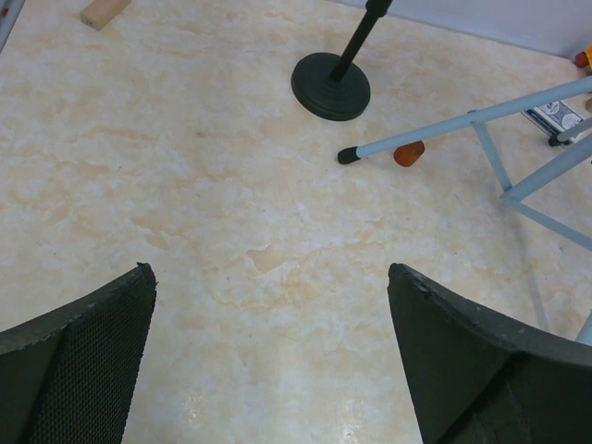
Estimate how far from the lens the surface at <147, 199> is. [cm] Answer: 41.6 centimeters, roughly.
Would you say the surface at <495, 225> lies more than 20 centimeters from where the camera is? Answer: yes
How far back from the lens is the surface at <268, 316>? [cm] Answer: 39.9 centimeters from the camera.
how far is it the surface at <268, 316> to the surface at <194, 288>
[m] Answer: approx 0.079 meters
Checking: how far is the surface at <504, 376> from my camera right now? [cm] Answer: Somewhere near 7.8 centimeters.
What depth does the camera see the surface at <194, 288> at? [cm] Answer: Approximately 39.1 centimeters.
